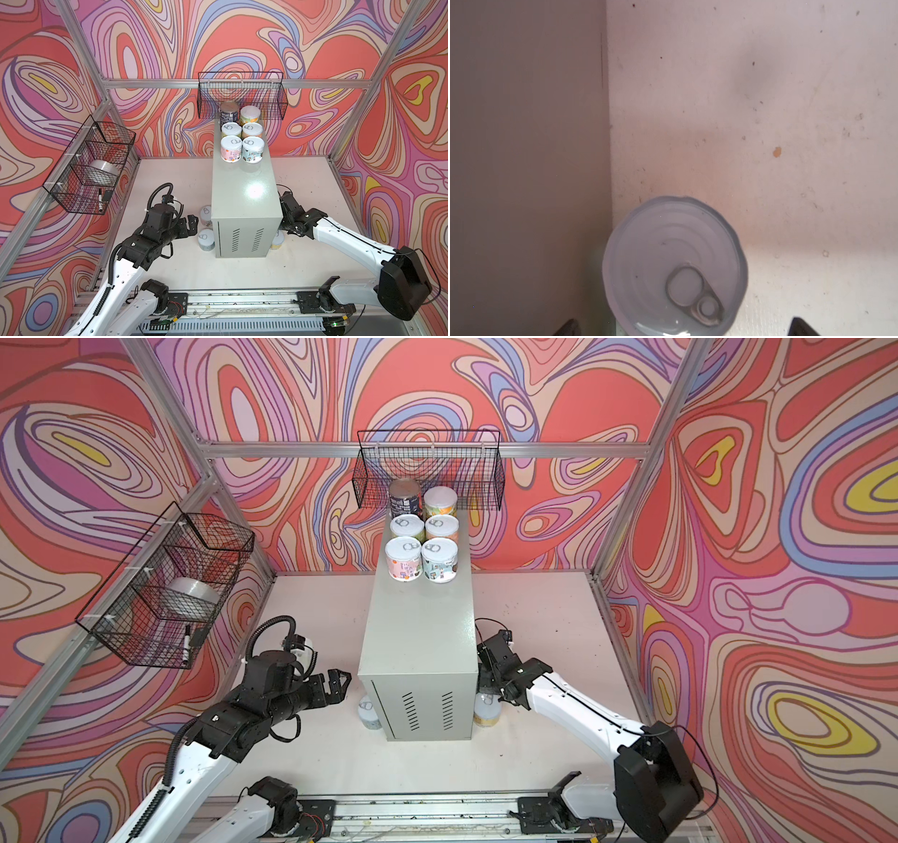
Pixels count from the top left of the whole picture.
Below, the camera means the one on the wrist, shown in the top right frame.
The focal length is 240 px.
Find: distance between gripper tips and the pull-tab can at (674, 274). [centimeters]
roughly 3.3 centimeters
